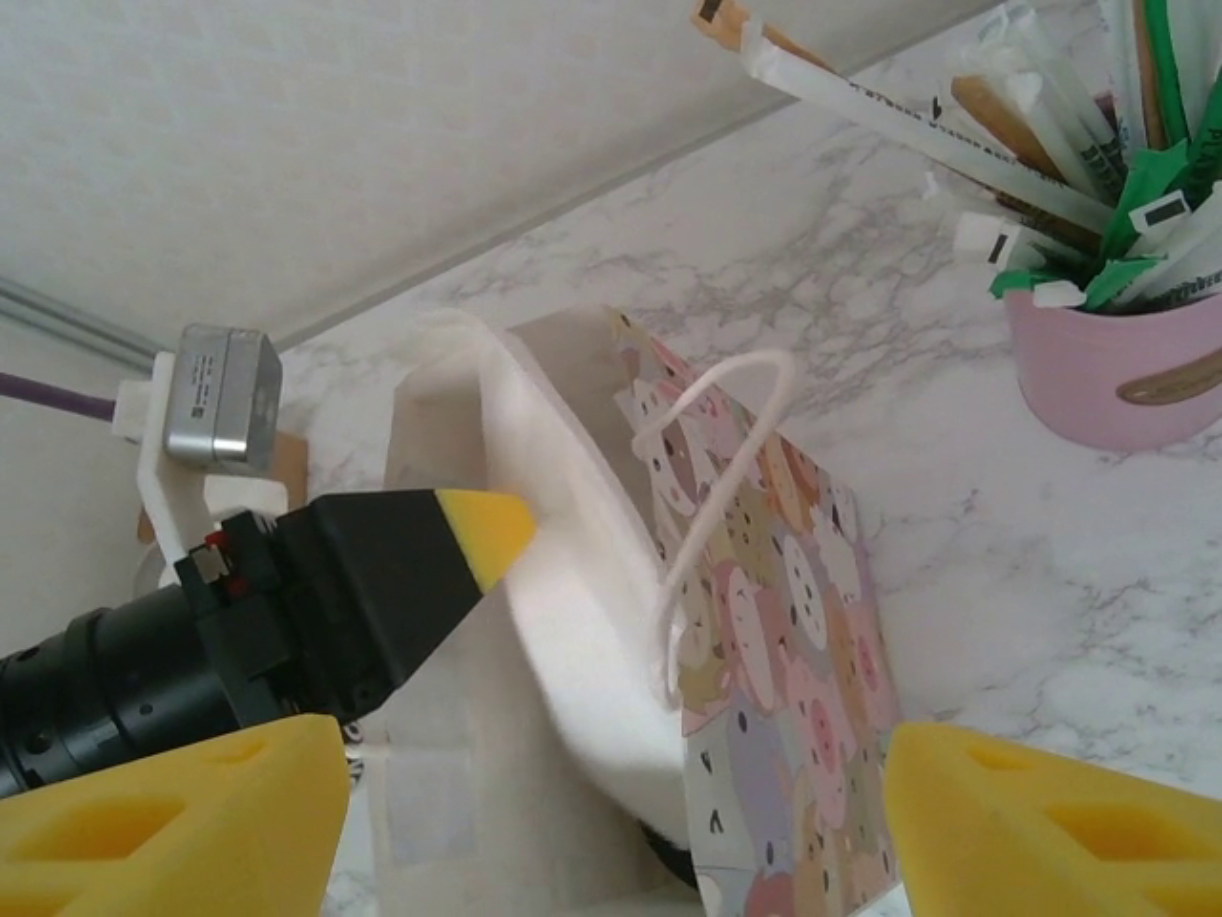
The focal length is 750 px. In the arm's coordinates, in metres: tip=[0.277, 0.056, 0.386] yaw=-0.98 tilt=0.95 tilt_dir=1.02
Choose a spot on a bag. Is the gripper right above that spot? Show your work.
Bag: at (766, 631)
Going straight down, the gripper lands at: (987, 777)
Offset right in the image ≈ -0.038 m
Offset up in the image ≈ 0.045 m
Image right, in the arm's axes = (cos(yaw), sin(yaw)) = (cos(-0.98), sin(-0.98)) = (0.557, -0.830)
Image up, in the arm's axes = (-sin(yaw), cos(yaw)) = (0.830, 0.557)
Move = offset right · image right + offset up · image up = -0.038 · (0.557, -0.830) + 0.045 · (0.830, 0.557) = (0.016, 0.057) m
New position = tip + move = (0.277, 0.056) + (0.016, 0.057) = (0.293, 0.113) m
Length of the move = √(0.016² + 0.057²) = 0.059 m
Lined up (within 0.02 m)? 0.059 ≥ 0.02, so no
